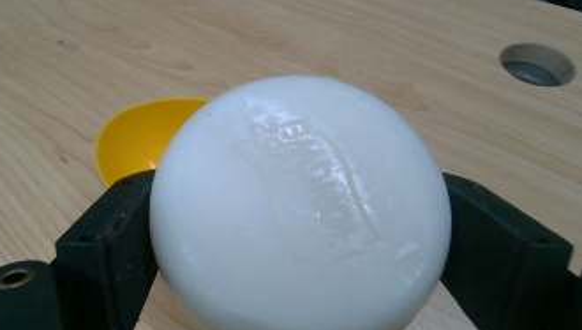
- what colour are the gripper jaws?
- Black or very dark green
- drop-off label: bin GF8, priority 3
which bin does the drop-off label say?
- The label says bin GF8.
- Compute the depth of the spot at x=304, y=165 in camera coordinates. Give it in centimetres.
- 6.6 cm
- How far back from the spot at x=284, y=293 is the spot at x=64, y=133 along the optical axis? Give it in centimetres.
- 19.7 cm
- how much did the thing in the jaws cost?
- Can't tell from a photo
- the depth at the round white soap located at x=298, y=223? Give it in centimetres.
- 6.2 cm
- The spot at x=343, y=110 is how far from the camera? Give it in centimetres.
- 7.3 cm
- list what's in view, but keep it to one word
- Soap
